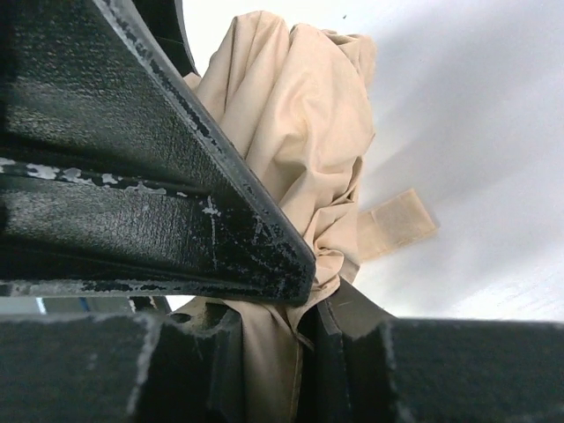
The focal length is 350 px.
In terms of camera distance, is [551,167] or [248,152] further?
[551,167]

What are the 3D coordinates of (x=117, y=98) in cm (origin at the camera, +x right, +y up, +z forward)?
(-3.5, 2.4, 7.2)

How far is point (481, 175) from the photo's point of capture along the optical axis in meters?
0.21

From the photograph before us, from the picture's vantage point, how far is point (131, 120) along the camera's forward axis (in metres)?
0.07

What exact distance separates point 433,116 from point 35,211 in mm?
221

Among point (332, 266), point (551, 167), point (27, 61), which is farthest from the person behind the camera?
point (551, 167)

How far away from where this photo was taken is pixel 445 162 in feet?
0.71

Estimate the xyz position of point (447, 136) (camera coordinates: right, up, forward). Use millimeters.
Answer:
(105, 47, 218)

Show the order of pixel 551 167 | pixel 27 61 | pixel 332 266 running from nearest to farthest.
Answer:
pixel 27 61 → pixel 332 266 → pixel 551 167

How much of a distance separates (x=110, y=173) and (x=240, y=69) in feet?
0.22

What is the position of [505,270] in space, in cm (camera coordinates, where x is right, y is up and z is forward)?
(13.3, -3.7, 20.1)

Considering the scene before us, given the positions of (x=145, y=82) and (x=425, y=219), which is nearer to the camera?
(x=145, y=82)

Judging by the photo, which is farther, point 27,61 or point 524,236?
point 524,236

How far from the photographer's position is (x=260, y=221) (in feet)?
0.28

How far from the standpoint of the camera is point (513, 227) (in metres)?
0.20

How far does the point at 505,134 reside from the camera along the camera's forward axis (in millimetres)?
203

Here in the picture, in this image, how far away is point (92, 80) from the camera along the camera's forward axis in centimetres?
7.1

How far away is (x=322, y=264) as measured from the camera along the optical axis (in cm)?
10.9

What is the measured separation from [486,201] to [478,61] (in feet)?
0.29

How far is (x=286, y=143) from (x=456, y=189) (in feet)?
0.49

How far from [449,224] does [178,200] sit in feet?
0.62

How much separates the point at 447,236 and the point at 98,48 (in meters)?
0.21

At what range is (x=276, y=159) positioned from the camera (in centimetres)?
11.2
